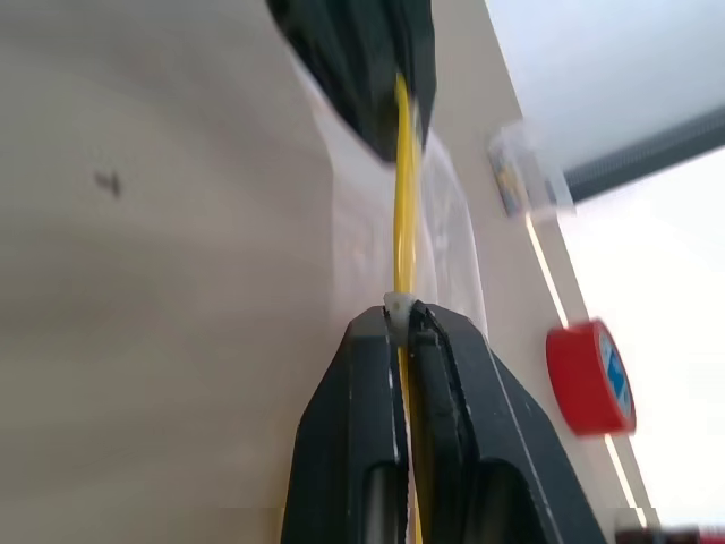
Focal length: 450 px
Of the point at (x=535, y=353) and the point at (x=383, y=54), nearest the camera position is the point at (x=383, y=54).
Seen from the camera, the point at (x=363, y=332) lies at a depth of 79mm.
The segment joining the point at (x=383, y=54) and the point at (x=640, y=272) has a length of 830mm.
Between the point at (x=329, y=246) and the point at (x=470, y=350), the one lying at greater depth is the point at (x=329, y=246).
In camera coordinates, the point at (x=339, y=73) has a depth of 106mm.
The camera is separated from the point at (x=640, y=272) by 769mm.
